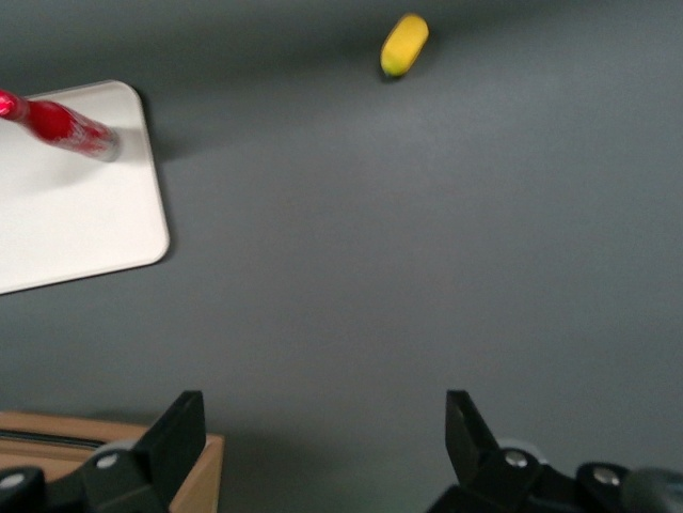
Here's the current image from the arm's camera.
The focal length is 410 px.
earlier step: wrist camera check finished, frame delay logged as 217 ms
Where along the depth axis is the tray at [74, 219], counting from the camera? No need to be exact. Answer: 23 inches
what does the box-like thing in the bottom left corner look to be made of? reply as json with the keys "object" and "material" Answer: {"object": "box-like thing in the bottom left corner", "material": "wood"}
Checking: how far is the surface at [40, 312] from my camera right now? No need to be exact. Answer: 23 inches
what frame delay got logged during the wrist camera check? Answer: 217 ms
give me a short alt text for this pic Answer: a robot gripper over a grey surface with a red bottle on a white tray and a small yellow object nearby.
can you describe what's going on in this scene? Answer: a black gripper is open above a plain grey surface. a red bottle lies on a white tray at the left, and a yellow object with a greenish end sits by itself near the top. part of a wooden box-like thing shows in the bottom left corner.
